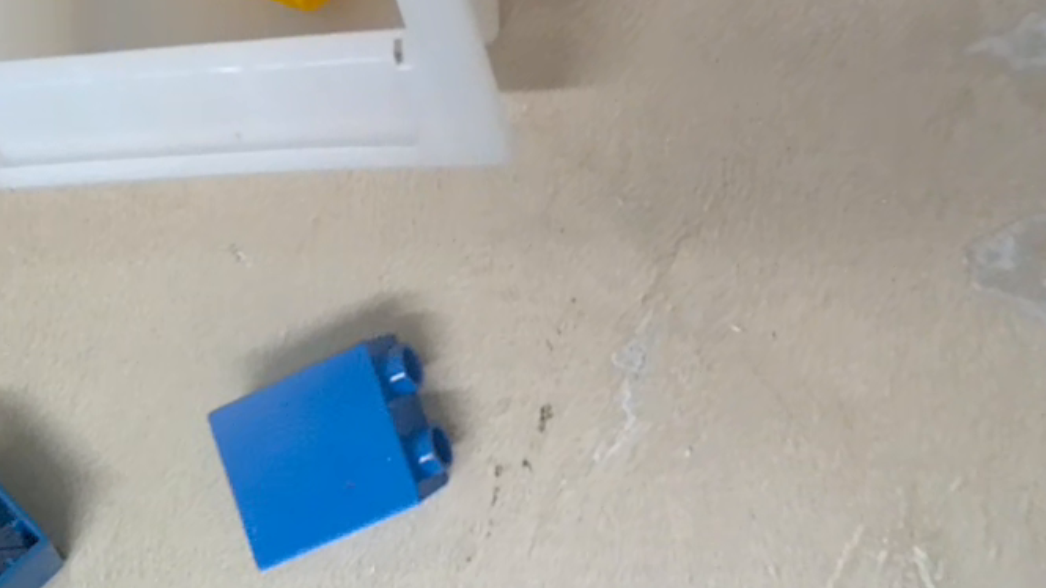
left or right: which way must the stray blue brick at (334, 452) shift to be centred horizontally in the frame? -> right
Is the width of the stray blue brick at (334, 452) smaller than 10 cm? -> yes
